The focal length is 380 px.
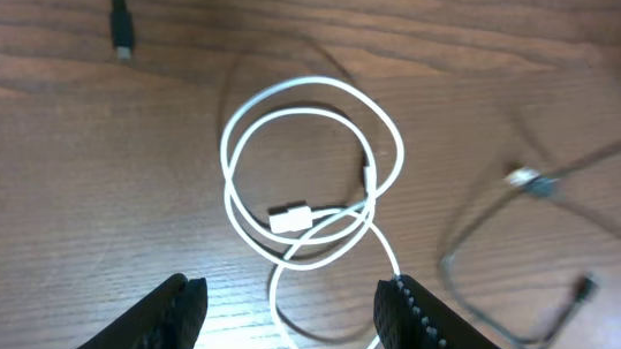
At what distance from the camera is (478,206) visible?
28.7 centimetres

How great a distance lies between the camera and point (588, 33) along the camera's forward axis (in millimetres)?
319

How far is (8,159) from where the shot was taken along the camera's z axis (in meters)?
0.192

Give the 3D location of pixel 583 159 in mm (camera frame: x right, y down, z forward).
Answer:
(226, -13, 319)

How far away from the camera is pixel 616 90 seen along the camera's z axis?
33.0 centimetres

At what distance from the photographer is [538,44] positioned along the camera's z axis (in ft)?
0.995

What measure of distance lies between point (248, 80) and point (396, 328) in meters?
0.180

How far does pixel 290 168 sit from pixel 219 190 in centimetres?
4.7

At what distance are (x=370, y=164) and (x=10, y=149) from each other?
209mm

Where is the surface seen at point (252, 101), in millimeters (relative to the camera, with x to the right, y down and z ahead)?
(-36, -45, 230)

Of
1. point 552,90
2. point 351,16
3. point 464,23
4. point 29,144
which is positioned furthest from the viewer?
point 552,90

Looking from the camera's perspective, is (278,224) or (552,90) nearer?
(278,224)

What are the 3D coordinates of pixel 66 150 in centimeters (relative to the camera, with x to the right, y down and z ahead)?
(-13.7, -1.4, 20.1)

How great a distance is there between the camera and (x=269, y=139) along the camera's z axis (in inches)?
9.31

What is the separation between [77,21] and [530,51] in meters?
0.322

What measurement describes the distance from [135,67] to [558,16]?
32.6 centimetres

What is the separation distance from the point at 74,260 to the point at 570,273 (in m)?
0.364

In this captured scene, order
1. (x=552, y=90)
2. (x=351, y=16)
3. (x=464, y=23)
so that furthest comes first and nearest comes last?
1. (x=552, y=90)
2. (x=464, y=23)
3. (x=351, y=16)

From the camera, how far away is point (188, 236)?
22.2 cm

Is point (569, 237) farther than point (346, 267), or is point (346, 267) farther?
point (569, 237)

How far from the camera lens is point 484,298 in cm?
28.9

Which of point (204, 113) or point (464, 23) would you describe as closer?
point (204, 113)

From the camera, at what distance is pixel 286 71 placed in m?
0.240
